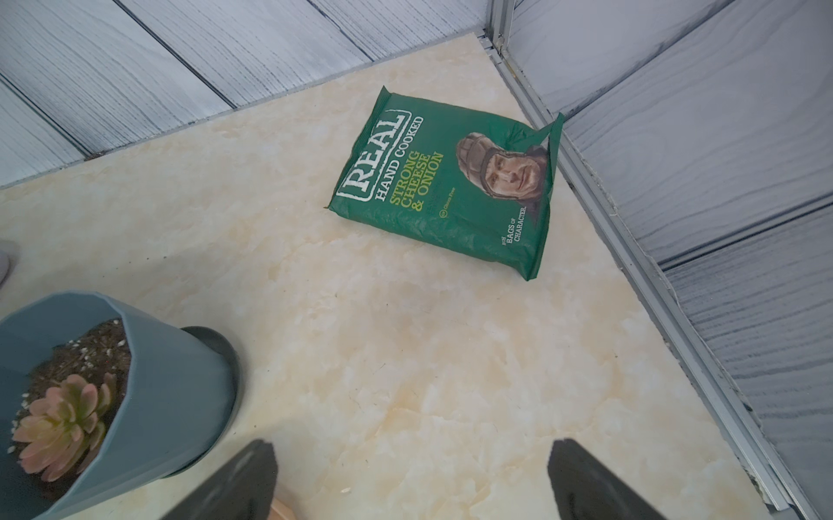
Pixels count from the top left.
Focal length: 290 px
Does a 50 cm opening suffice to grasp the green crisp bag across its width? Yes.
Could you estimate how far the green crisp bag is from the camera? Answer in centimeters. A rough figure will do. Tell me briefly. 33 cm, roughly.
